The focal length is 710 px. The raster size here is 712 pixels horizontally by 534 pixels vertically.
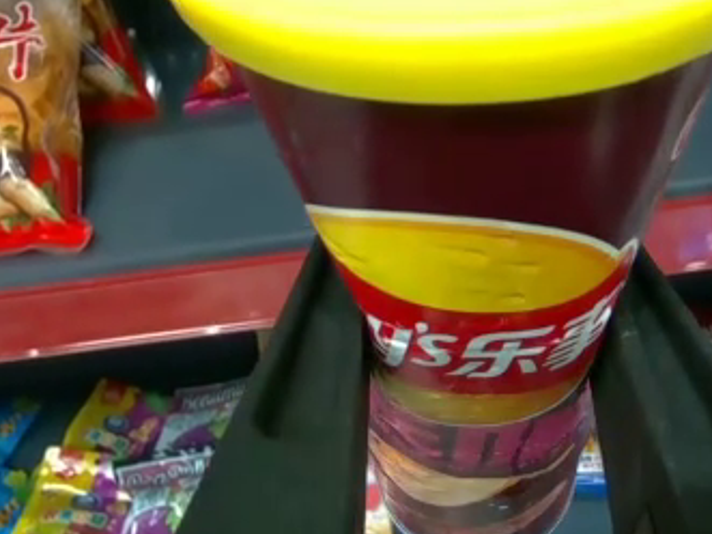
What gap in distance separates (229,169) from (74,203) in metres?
0.092

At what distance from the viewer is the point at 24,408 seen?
0.873 metres

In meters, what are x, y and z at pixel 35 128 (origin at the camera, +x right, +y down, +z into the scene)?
(-0.186, -0.081, 0.425)

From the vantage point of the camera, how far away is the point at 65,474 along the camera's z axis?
77.6 cm

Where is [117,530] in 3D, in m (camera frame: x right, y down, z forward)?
(-0.235, 0.263, 0.721)

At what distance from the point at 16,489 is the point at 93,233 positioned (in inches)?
19.89

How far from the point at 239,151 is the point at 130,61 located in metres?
0.134

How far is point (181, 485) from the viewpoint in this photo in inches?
28.42

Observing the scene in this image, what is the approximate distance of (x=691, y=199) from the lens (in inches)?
13.50

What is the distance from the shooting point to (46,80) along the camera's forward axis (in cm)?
43.9

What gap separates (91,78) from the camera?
0.512 metres

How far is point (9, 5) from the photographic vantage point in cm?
44.4

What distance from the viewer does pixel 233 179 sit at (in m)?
0.437

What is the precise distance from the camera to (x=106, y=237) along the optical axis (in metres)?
0.414

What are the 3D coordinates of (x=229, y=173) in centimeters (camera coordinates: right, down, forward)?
(-7.8, -5.8, 44.6)

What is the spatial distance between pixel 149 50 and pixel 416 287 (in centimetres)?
55.9
